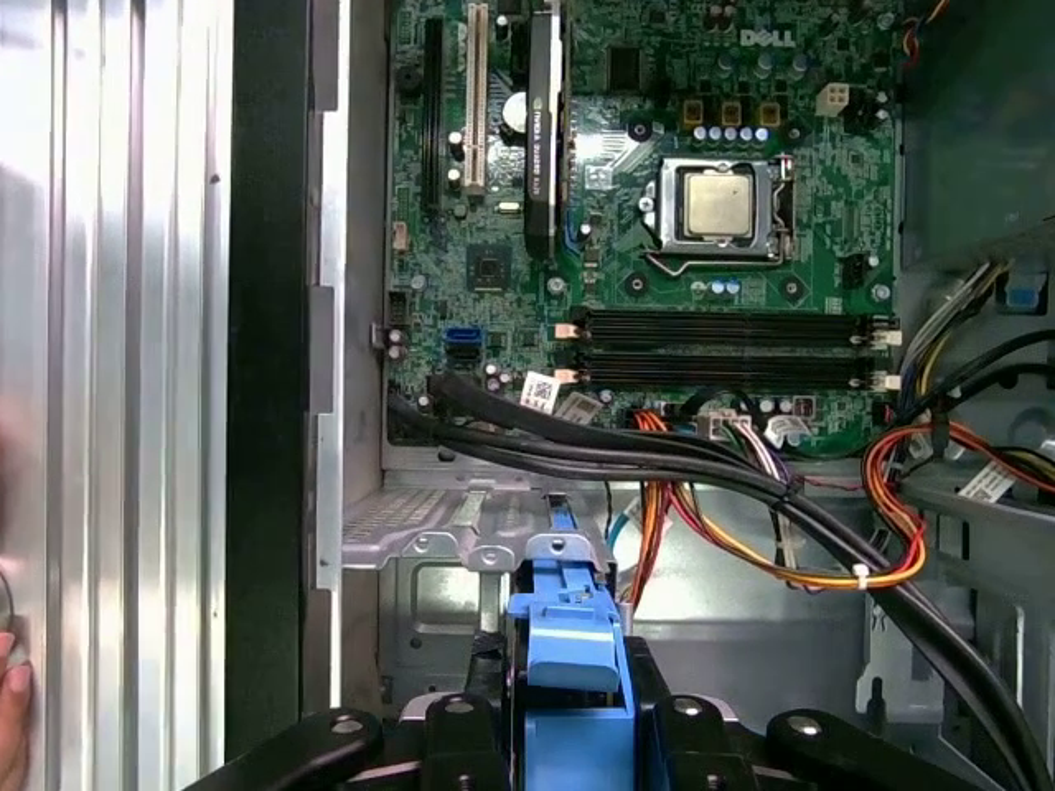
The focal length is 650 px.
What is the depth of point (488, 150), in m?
0.31
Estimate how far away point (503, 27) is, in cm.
30.5
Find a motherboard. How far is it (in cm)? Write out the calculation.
Location: (643, 213)
Opposite edges: (392, 224), (898, 227)
Span in the image = √((898 − 392)² + (227 − 224)²) = 506 px
True span ≈ 24.4 cm
Distance from the camera = focal length × true span / span in the image = 650 × 24.4 / 506 = 31.3 cm
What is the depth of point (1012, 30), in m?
0.25
